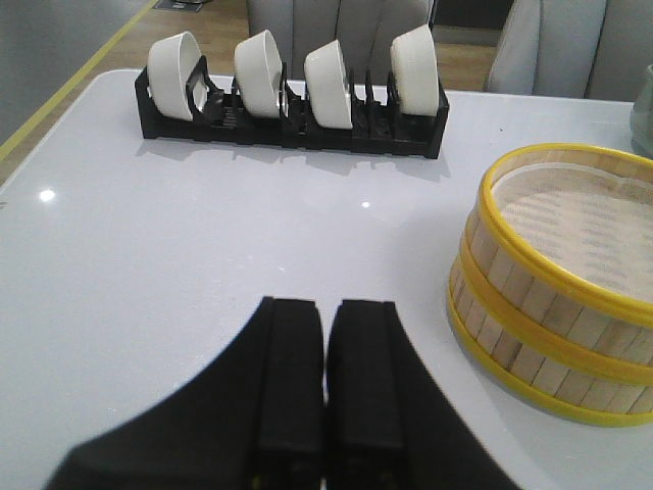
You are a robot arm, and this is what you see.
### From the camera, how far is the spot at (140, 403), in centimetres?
38.0 centimetres

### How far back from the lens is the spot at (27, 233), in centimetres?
51.5 centimetres

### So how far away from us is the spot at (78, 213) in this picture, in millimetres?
545 millimetres

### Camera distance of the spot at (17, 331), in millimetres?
422 millimetres

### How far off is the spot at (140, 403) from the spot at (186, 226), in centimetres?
20.9 centimetres

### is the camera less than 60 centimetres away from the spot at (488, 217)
yep

